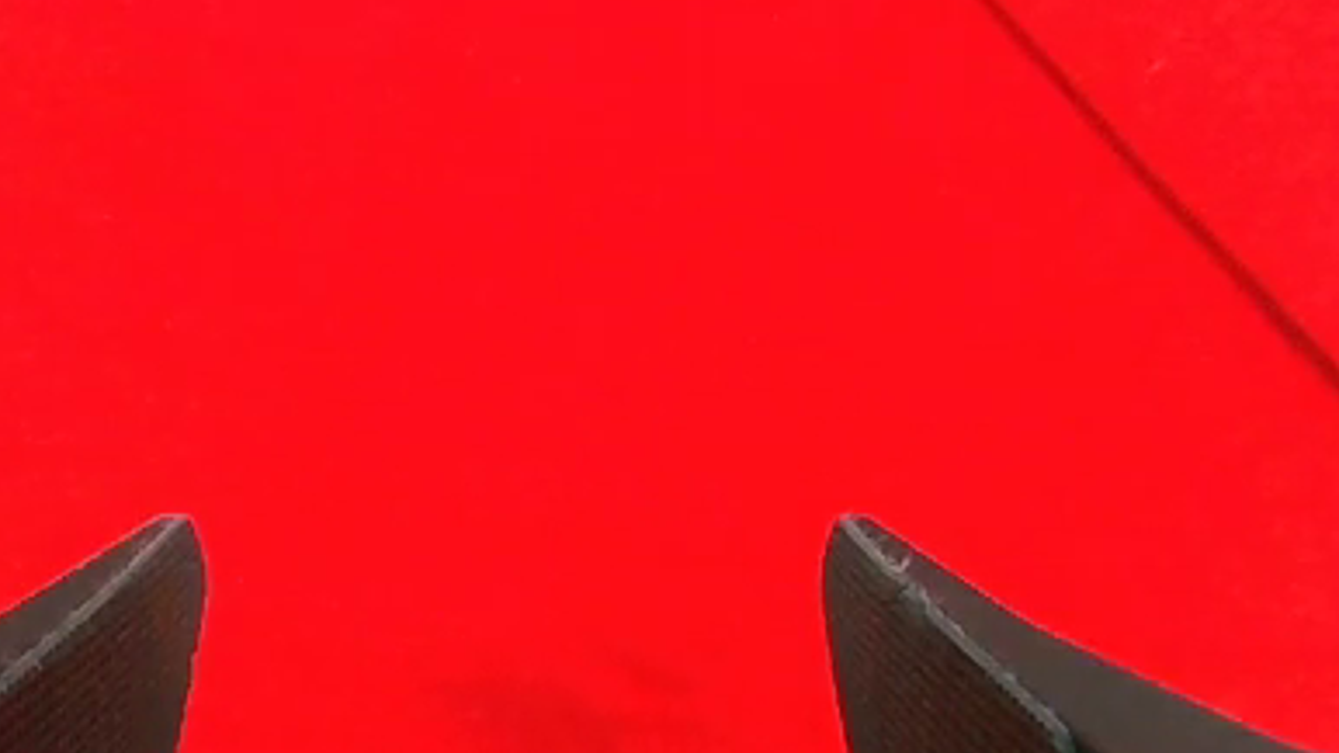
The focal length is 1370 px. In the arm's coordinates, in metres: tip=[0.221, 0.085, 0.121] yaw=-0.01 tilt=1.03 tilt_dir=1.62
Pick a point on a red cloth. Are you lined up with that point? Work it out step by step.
Red cloth: pixel (369, 85)
Spot straight below the gripper: (572, 568)
Offset right in the image ≈ -0.040 m
Offset up in the image ≈ 0.095 m
Image right, in the arm's axes = (cos(yaw), sin(yaw)) = (cos(-0.01), sin(-0.01)) = (1.000, -0.010)
Image up, in the arm's axes = (-sin(yaw), cos(yaw)) = (0.010, 1.000)
Move = offset right * image right + offset up * image up = -0.040 * (1.000, -0.010) + 0.095 * (0.010, 1.000) = (-0.039, 0.095) m
Target = tip + move = (0.221, 0.085) + (-0.039, 0.095) = (0.182, 0.180) m
Length of the move = sqrt((-0.039)^2 + 0.095^2) = 0.103 m
Lined up (within 0.02 m)? 0.103 >= 0.02, so no
